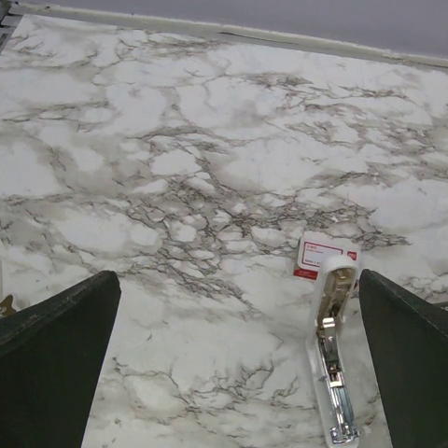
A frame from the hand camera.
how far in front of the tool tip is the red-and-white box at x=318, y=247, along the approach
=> Close to 18.3 cm.
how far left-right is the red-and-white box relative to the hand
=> Looks like 7.5 cm to the right.
